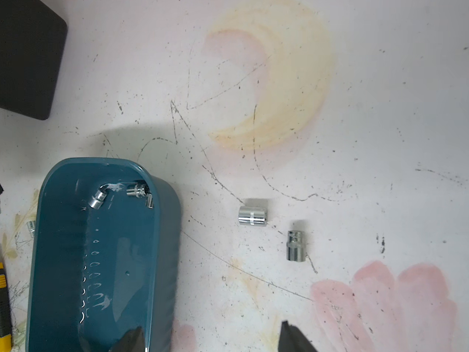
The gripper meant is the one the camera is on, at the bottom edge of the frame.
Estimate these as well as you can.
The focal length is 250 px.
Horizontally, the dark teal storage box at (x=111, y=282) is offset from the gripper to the left.
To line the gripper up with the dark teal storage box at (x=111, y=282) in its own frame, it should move 0.13 meters to the left and 0.14 meters down.
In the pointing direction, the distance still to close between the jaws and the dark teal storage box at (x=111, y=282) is 0.18 meters.
